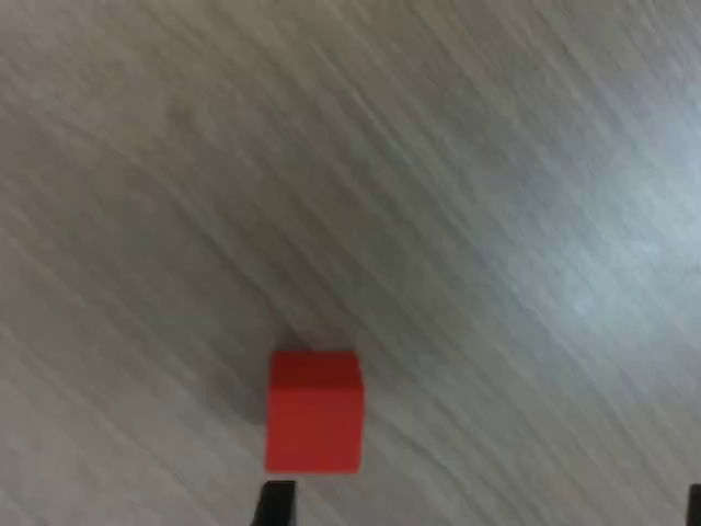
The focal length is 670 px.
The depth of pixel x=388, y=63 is 7.1 in.
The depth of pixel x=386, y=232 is 7.6 in.
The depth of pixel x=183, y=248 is 7.4 in.
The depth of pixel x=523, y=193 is 7.6 in.
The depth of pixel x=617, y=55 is 7.3 in.
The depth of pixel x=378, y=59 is 7.1 in.
